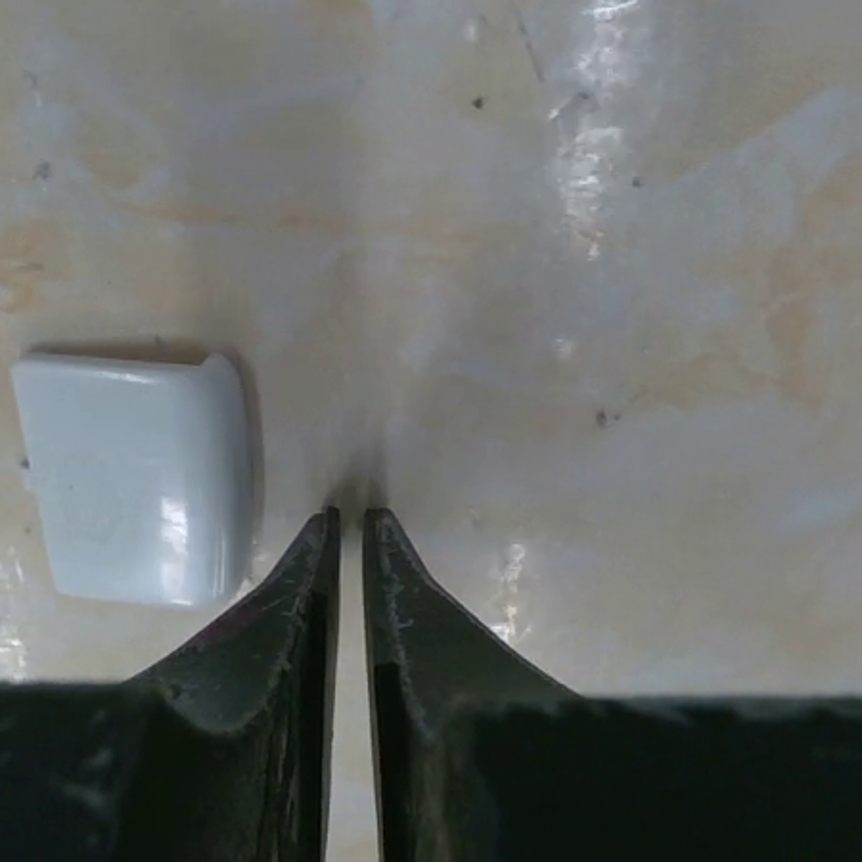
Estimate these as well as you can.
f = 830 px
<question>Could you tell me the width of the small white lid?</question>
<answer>The small white lid measures 3.7 cm across.</answer>
